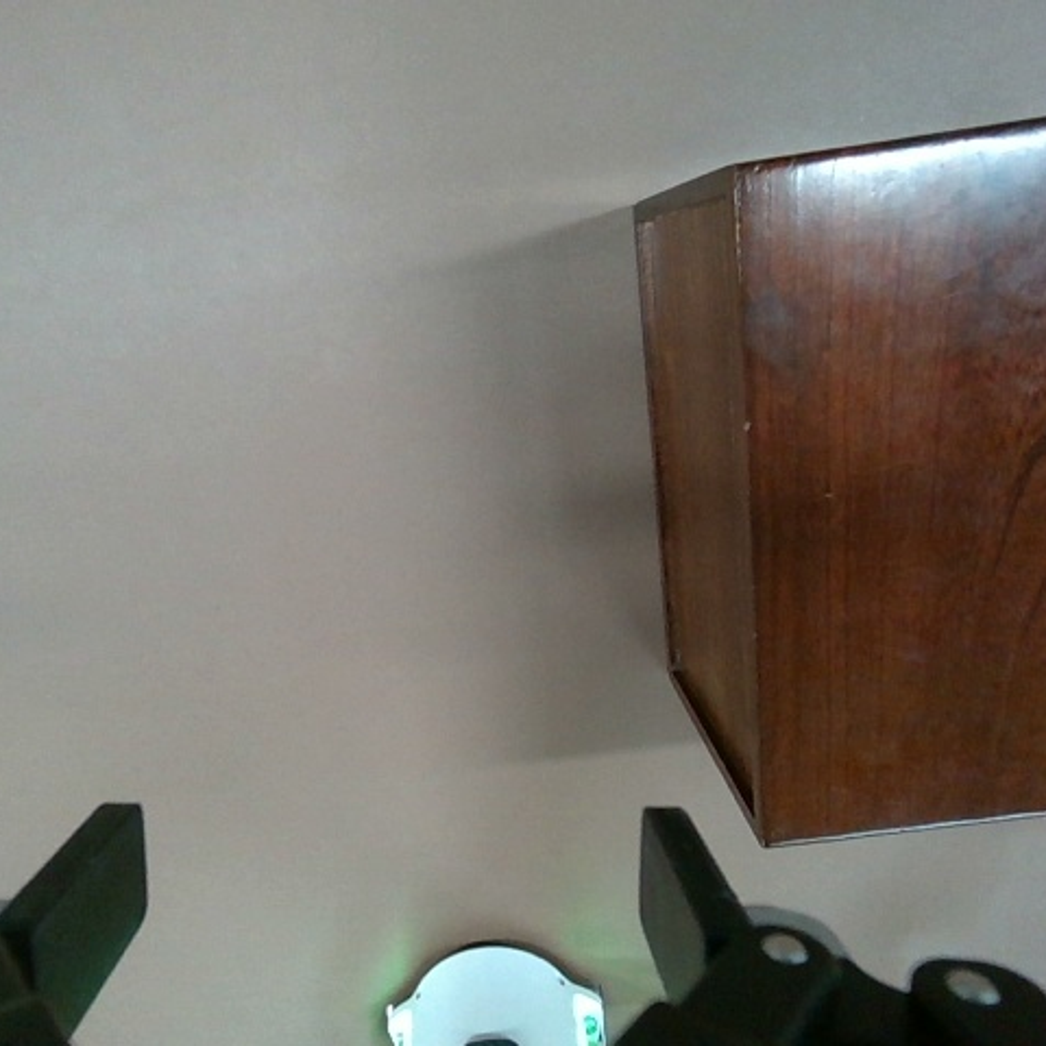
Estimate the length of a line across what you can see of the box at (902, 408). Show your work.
True size ≈ 34.0 cm
Edge pixels: (883, 145), (933, 823)
Size in pixels = √((933 - 883)² + (823 - 145)²) = 680 px
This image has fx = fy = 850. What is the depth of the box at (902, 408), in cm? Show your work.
Depth = focal length · true size / size in pixels = 850 · 34.0 / 680 = 42.5 cm
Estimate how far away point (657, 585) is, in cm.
63.5
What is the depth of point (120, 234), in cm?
57.2
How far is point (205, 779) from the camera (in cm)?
68.9
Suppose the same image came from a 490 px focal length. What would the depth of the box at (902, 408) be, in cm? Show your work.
Depth = focal length · true size / size in pixels = 490 · 34.0 / 680 = 24.5 cm
